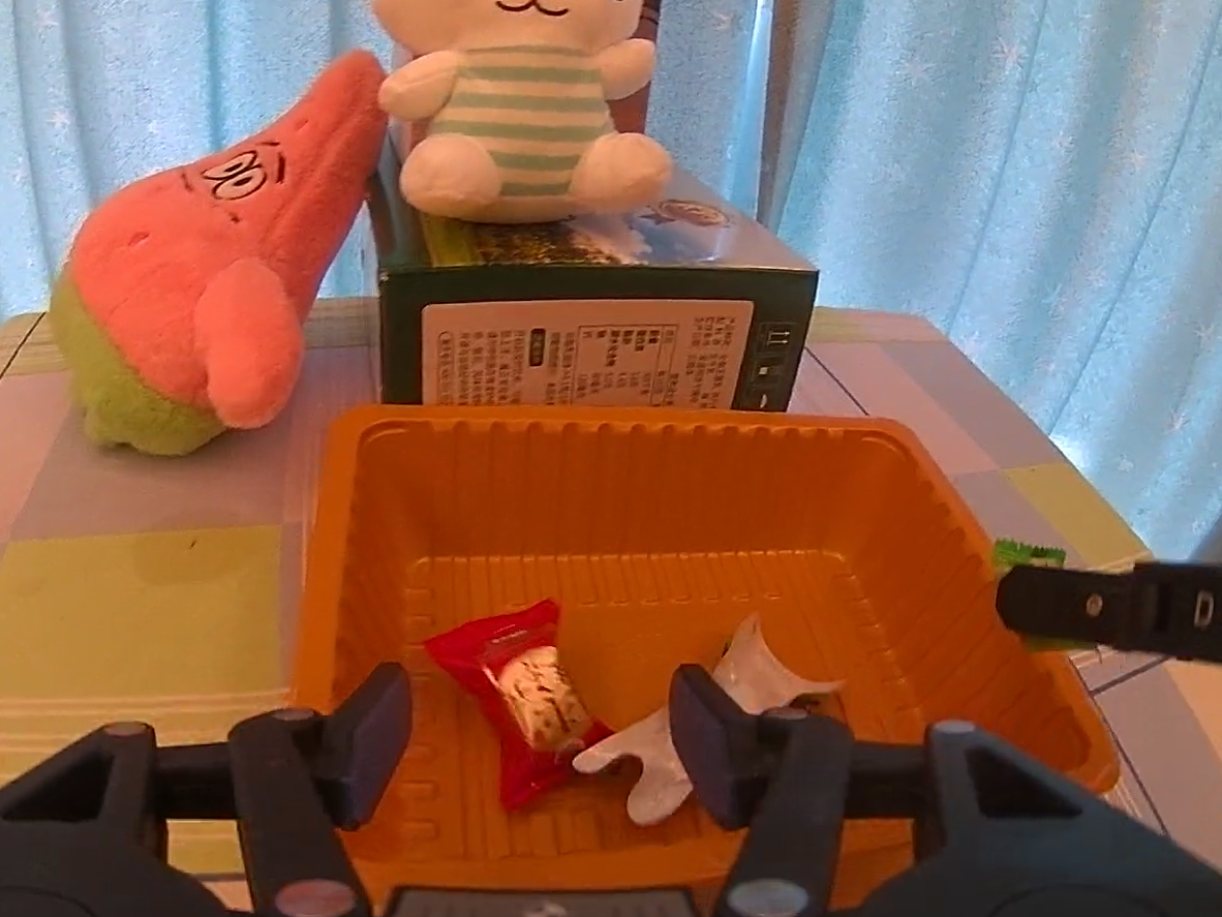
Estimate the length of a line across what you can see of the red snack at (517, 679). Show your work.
Physical size ≈ 6.3 cm
Edge pixels: (486, 617), (566, 778)
Size in pixels = sqrt((566 - 486)^2 + (778 - 617)^2) = 180 px
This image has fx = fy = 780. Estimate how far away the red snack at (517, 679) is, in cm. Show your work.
Distance from the camera = focal length * physical size / size in pixels = 780 * 6.3 / 180 = 27.3 cm
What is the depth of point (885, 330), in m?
0.593
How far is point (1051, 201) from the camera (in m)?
0.585
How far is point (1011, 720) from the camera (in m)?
0.247
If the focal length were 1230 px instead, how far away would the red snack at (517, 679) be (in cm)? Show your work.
Distance from the camera = focal length * physical size / size in pixels = 1230 * 6.3 / 180 = 43.0 cm
